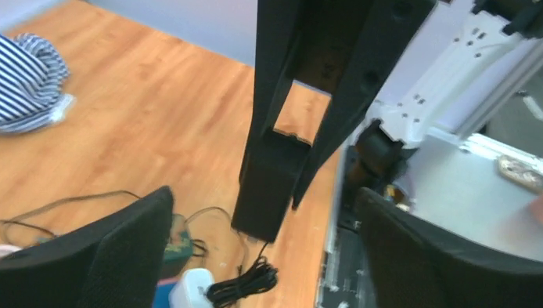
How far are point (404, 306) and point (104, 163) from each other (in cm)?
51.5

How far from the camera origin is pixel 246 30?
2.625 feet

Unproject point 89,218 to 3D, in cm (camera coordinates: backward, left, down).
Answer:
(-45.5, 24.9, 8.7)

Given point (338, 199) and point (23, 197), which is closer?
point (23, 197)

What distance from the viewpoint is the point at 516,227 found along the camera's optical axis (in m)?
0.678

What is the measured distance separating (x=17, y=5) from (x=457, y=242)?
0.899m

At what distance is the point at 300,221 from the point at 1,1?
0.720m

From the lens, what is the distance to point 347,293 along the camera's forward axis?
19.15 inches

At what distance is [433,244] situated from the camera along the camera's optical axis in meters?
0.085

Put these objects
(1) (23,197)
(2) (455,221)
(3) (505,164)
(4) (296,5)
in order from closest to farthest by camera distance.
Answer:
(4) (296,5)
(1) (23,197)
(2) (455,221)
(3) (505,164)

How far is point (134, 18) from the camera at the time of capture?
33.54 inches

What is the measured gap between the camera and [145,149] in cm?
55.5

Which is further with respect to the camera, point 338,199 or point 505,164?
point 505,164

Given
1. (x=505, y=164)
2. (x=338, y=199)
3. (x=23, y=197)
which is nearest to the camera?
(x=23, y=197)

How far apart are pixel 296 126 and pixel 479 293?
642 mm

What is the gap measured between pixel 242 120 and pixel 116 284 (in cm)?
58.3

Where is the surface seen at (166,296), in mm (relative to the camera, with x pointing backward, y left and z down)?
(-327, 103, 138)

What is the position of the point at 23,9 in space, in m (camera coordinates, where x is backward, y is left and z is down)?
(-0.702, 0.533, -0.311)

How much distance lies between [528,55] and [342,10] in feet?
2.362

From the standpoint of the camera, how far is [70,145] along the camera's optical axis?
521 millimetres

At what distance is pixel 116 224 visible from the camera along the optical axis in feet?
0.320

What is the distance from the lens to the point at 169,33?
854mm

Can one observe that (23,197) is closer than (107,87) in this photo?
Yes
